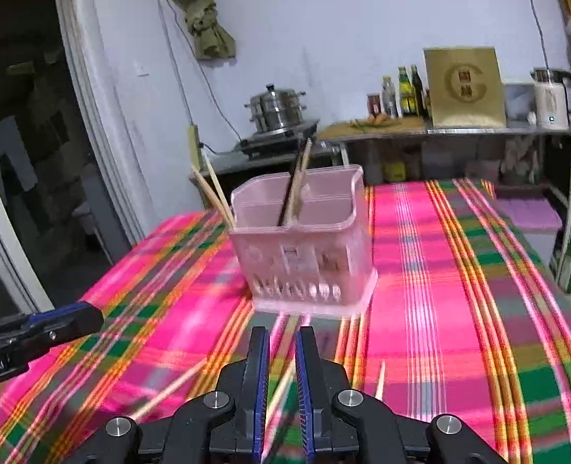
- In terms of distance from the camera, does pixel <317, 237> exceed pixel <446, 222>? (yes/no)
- No
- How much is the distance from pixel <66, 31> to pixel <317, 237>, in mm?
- Around 1558 mm
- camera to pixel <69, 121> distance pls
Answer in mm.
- Around 2340 mm
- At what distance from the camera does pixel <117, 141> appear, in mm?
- Around 1176 mm
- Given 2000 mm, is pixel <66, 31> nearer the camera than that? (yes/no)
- Yes
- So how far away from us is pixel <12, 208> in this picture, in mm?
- Around 2125 mm
